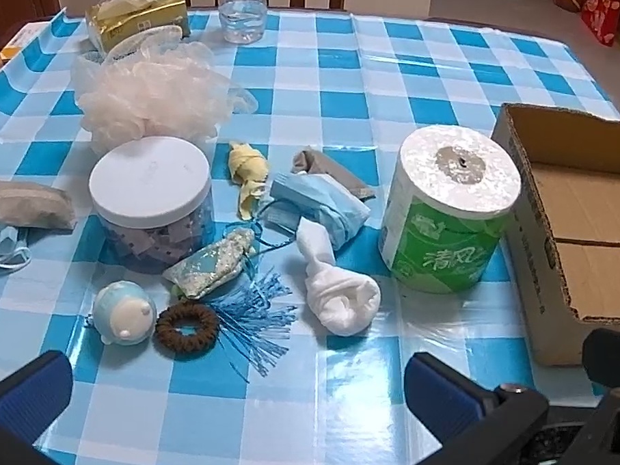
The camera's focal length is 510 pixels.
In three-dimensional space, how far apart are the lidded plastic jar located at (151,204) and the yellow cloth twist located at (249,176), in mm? Looks like 123 mm.
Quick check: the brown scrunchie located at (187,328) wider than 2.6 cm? Yes
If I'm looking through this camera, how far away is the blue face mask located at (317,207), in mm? Approximately 417 mm.
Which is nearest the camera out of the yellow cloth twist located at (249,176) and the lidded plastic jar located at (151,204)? It looks like the lidded plastic jar is nearer.
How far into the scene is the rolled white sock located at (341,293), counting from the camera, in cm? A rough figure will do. Roughly 36 cm.
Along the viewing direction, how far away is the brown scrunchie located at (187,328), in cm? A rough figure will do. Close to 38 cm.
